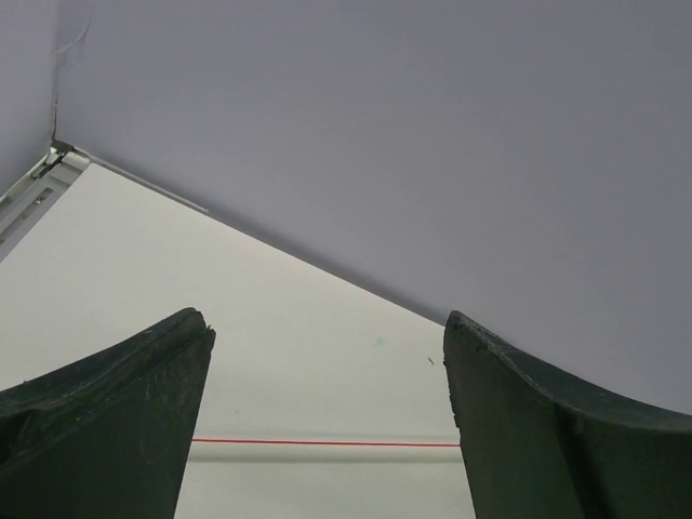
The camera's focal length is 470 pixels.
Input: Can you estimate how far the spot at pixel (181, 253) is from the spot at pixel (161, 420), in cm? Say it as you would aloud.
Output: fifty centimetres
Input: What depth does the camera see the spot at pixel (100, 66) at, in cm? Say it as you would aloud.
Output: fifty-two centimetres
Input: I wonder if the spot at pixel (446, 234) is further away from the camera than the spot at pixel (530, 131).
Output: yes
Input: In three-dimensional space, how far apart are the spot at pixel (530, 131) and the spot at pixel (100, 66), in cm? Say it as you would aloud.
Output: forty-eight centimetres
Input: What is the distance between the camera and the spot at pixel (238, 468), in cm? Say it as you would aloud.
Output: forty-six centimetres
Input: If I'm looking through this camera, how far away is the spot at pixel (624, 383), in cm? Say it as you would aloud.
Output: seventy-five centimetres
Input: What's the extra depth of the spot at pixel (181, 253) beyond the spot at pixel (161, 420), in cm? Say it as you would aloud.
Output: forty-seven centimetres
